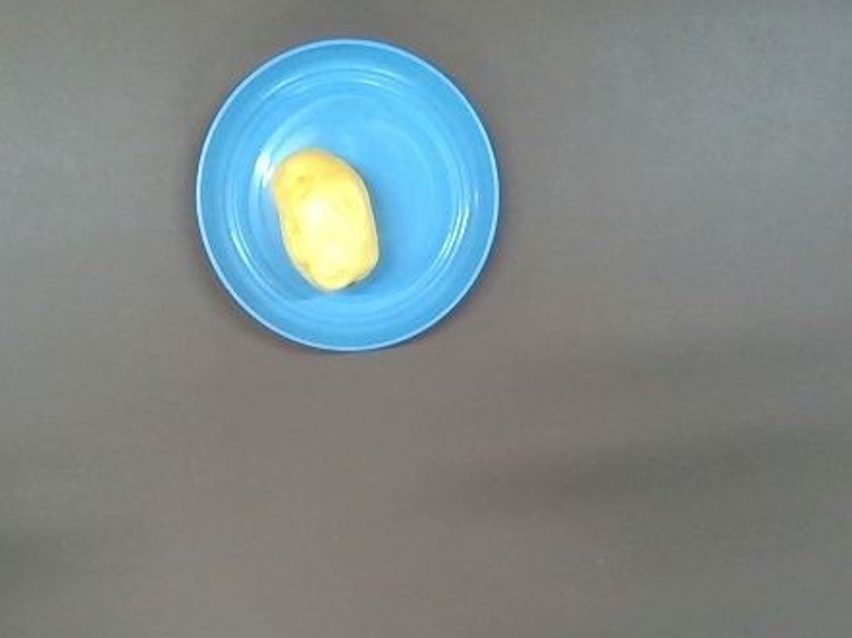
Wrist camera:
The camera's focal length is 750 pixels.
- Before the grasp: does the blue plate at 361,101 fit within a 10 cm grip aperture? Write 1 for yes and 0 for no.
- 0
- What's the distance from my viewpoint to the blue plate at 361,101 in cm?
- 49.3 cm.
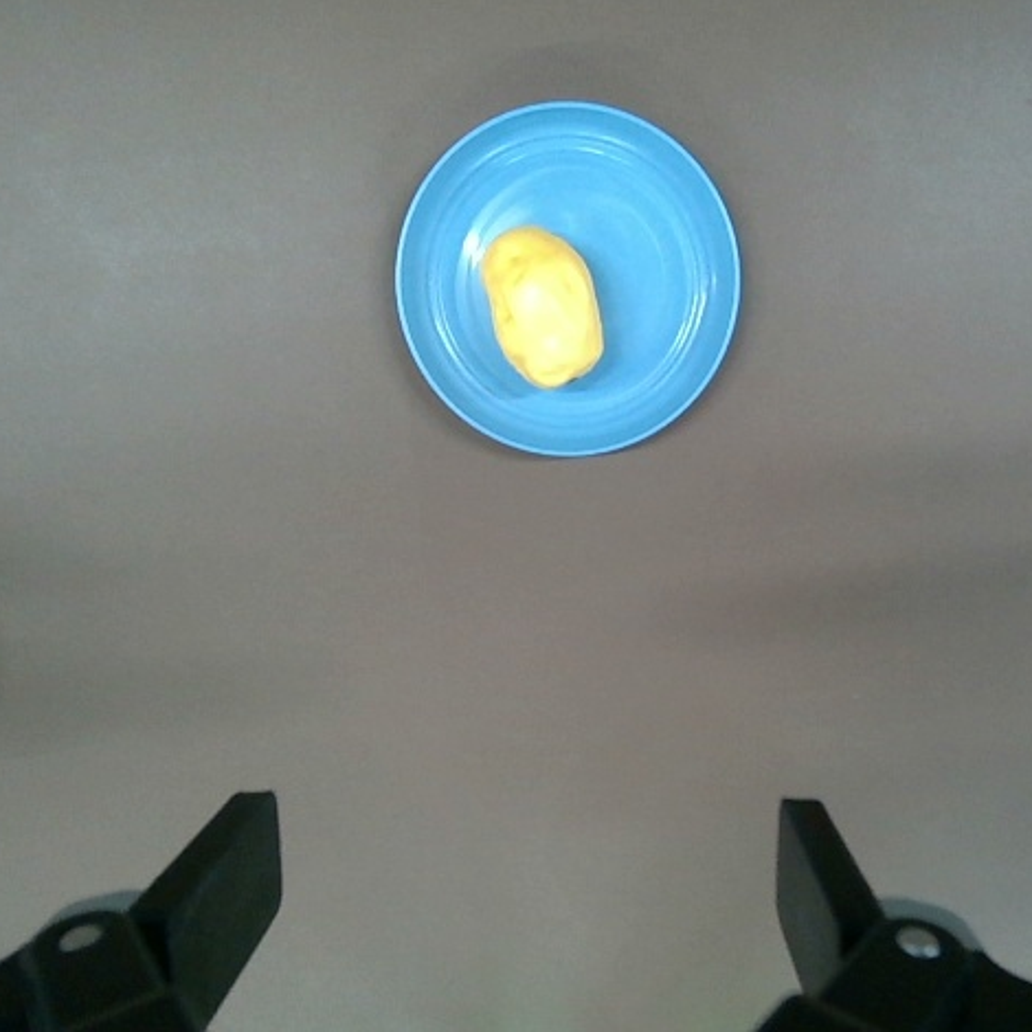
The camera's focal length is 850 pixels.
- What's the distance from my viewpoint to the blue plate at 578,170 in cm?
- 49.3 cm.
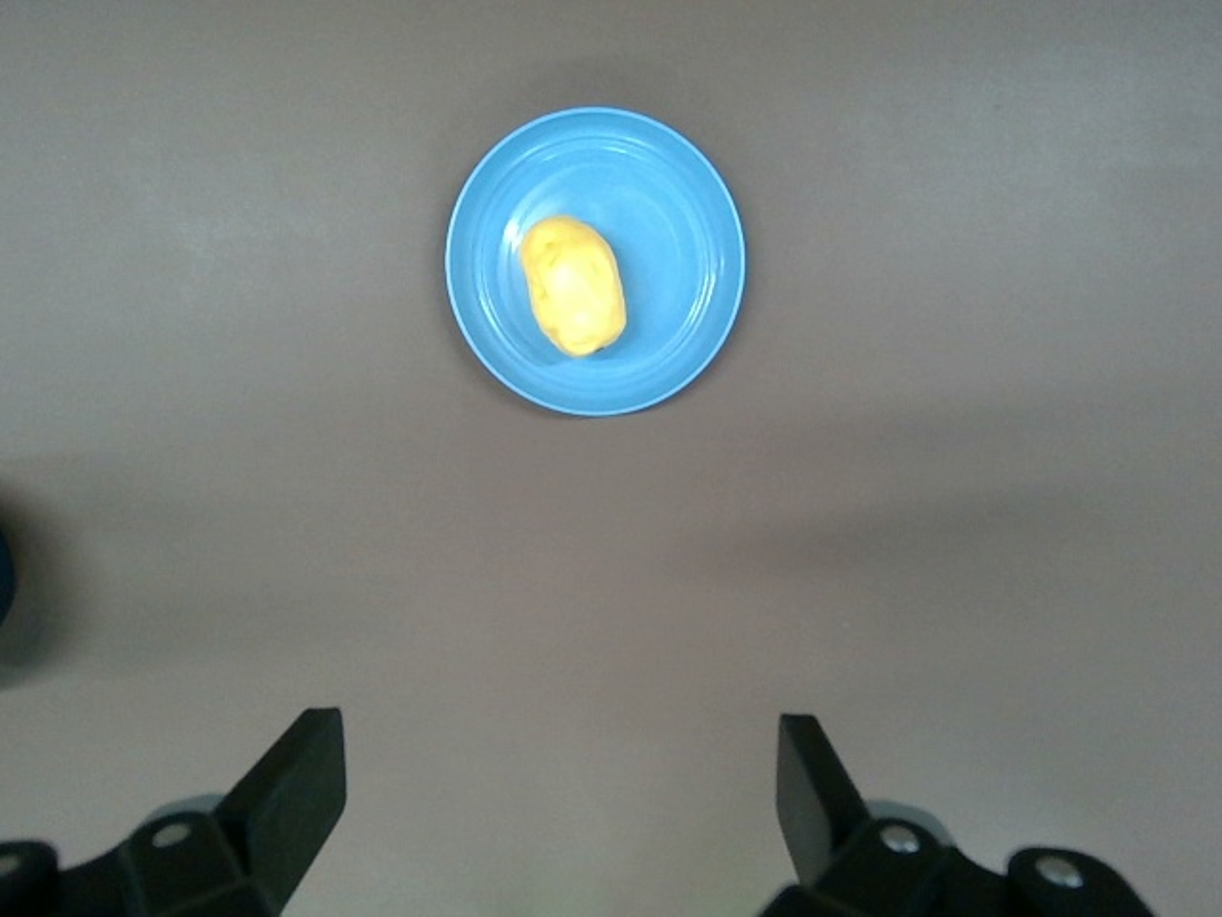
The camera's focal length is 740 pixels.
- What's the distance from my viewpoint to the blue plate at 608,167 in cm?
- 49.4 cm.
